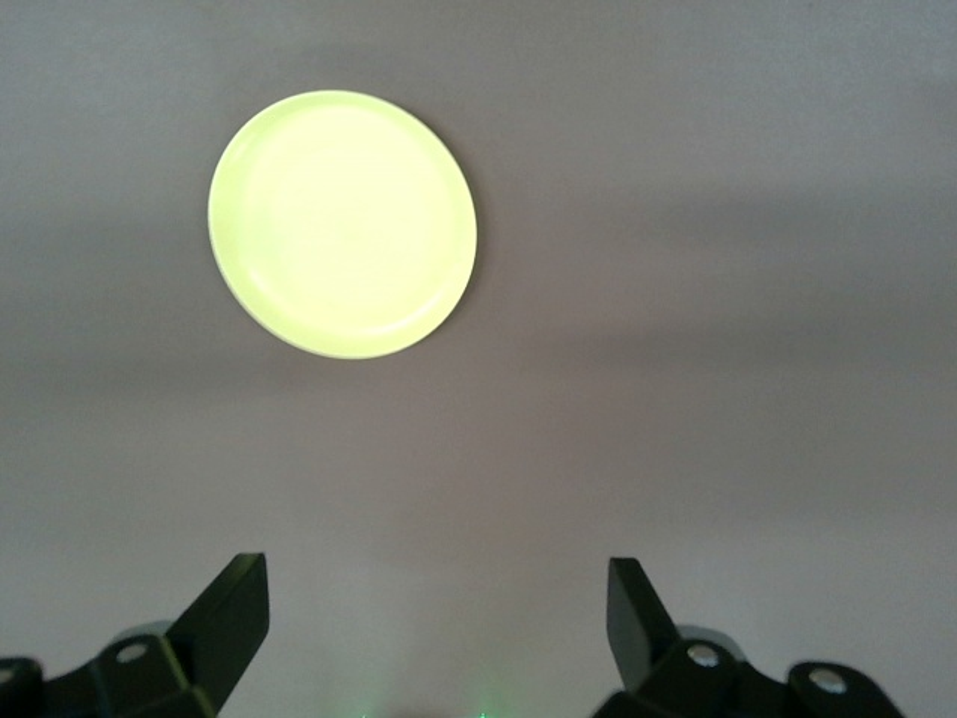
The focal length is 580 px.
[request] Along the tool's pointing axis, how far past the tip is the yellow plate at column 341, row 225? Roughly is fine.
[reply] Looks like 10in.
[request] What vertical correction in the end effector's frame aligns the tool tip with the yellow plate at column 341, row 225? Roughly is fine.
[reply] Go 5in up.
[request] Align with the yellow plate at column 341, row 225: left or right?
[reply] Hmm, left.
